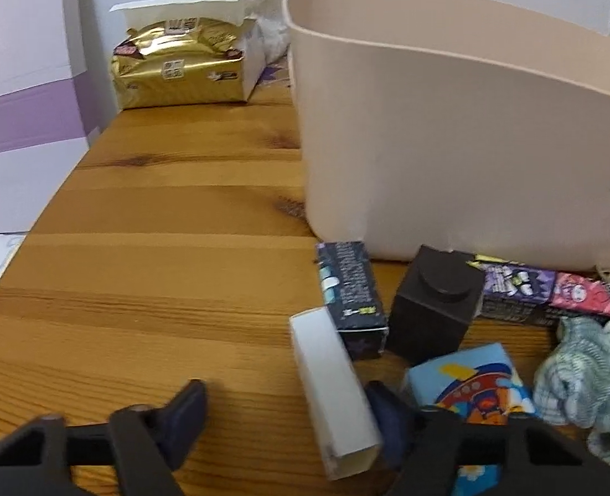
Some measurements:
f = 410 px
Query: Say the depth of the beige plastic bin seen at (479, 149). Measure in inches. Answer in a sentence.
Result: Measured from the camera, the beige plastic bin seen at (479, 149) is 6.1 inches away.
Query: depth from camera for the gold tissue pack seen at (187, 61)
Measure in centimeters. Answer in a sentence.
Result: Seen from the camera, the gold tissue pack seen at (187, 61) lies at a depth of 35.0 centimeters.
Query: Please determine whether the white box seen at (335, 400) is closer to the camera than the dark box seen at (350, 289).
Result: Yes
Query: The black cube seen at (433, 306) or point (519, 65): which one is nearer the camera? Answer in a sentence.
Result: Comparing the black cube seen at (433, 306) and point (519, 65), the smaller distance from the camera belongs to the black cube seen at (433, 306).
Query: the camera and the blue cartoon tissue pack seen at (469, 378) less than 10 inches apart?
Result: Yes
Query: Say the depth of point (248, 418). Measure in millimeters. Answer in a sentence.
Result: From the lens, point (248, 418) is about 159 millimeters away.
